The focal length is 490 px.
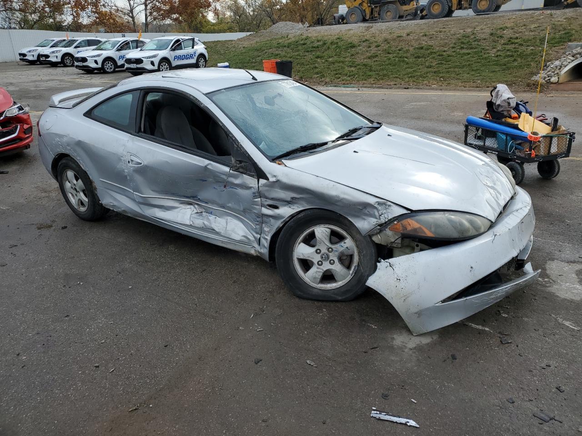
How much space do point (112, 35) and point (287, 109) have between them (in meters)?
45.2

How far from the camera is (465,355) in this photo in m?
2.91

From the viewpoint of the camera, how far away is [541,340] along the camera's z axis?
118 inches

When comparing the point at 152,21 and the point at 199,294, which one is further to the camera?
the point at 152,21

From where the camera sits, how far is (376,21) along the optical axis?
2842 cm

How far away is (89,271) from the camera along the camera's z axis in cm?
416

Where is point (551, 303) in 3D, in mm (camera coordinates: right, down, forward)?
(1793, 586, 3402)

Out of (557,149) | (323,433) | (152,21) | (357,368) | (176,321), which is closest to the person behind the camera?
(323,433)

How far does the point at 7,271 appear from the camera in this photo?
4.23 metres

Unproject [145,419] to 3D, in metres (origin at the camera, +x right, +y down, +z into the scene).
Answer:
(-0.75, 1.04, 2.56)

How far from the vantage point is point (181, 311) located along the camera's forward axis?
3520 mm

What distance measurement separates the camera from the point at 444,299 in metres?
2.91

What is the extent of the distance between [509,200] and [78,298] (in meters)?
3.26

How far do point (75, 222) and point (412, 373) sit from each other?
393cm

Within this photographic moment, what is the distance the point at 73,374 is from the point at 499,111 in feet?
18.4

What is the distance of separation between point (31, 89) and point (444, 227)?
17.5 meters

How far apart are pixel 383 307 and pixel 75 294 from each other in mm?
2338

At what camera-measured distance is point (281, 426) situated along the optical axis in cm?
247

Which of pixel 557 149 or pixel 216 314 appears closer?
pixel 216 314

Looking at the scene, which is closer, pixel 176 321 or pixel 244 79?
pixel 176 321

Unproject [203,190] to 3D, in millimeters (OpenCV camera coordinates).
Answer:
(-683, -217, 3840)

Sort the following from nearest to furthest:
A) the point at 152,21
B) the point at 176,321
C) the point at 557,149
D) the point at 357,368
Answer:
the point at 357,368, the point at 176,321, the point at 557,149, the point at 152,21

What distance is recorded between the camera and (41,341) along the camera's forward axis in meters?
3.25
